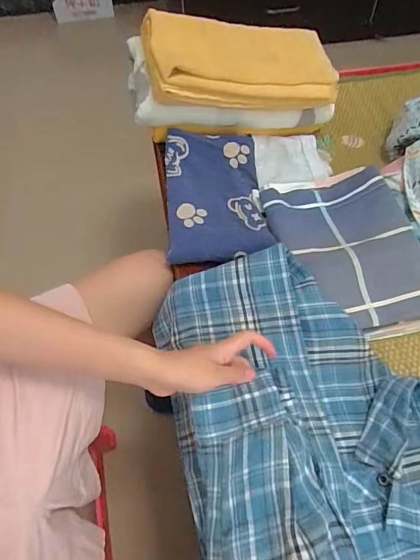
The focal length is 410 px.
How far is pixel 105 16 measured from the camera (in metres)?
1.714

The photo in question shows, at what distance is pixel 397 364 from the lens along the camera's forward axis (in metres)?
0.556

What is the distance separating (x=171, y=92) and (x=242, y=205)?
19.8 centimetres

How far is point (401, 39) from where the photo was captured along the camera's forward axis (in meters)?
1.723

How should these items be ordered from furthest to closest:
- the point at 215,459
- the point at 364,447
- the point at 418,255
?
the point at 418,255 > the point at 364,447 > the point at 215,459

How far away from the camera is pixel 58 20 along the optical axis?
1825mm

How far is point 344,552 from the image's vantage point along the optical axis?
0.395 m

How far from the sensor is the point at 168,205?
631 mm

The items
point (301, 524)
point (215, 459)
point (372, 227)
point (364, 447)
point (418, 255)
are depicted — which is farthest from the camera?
point (372, 227)

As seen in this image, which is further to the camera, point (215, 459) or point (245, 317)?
point (245, 317)

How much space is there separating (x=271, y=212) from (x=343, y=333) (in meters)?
0.213

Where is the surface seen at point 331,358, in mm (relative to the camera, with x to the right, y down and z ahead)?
(156, 100, 534)

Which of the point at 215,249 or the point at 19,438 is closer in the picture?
the point at 19,438

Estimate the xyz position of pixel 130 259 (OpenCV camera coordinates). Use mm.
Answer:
(-115, -30, 591)

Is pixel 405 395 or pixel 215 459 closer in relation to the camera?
pixel 215 459

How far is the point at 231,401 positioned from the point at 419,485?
24.0cm

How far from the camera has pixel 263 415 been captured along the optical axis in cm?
43.7

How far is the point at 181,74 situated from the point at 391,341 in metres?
0.482

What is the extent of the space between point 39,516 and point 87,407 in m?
0.109

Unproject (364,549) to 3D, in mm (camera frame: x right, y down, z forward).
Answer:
(158, 273, 431)

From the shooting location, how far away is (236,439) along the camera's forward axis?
42.9 cm

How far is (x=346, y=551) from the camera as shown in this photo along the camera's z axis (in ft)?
1.300

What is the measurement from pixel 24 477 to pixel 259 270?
1.144 ft
